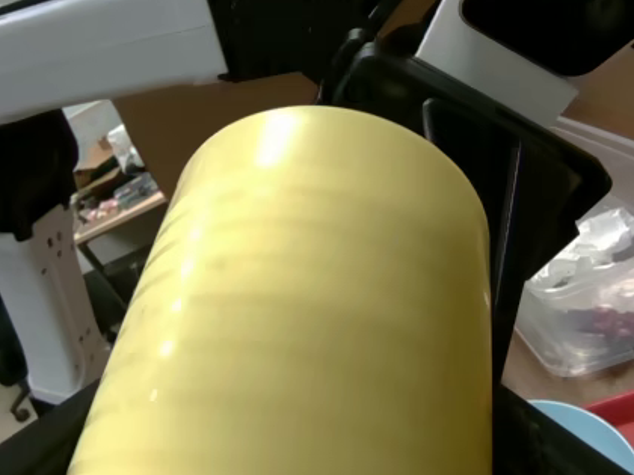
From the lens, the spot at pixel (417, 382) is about 0.07 m away.
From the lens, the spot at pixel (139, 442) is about 0.06 m away.
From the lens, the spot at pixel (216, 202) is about 0.08 m away.
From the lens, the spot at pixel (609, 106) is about 0.77 m away.
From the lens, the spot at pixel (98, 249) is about 2.39 m away.
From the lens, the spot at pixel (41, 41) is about 0.24 m away.
